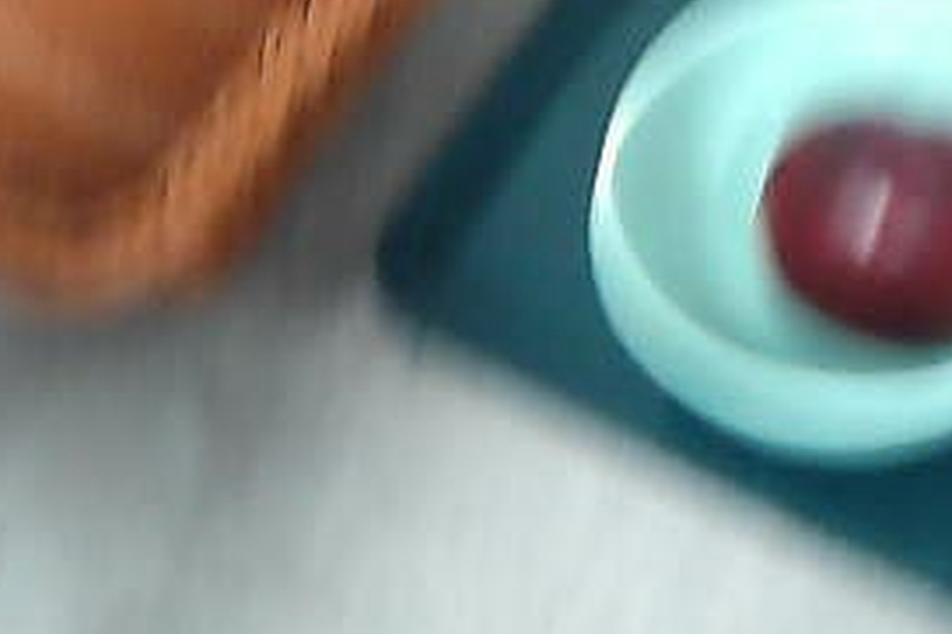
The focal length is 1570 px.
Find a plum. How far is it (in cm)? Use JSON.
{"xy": [894, 222], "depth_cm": 34.6}
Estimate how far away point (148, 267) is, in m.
0.378
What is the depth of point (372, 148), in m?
0.450
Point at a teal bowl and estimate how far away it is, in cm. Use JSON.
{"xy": [918, 29], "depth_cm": 38.1}
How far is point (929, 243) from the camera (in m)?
0.346
